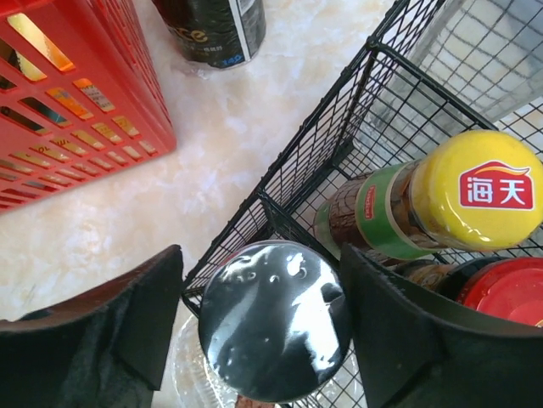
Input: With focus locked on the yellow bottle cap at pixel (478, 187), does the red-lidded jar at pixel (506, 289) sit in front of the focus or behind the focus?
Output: behind the focus
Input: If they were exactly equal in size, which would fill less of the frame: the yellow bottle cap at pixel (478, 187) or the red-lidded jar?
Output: the red-lidded jar
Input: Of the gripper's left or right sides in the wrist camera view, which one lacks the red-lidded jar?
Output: left
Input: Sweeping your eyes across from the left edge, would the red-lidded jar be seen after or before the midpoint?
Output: after
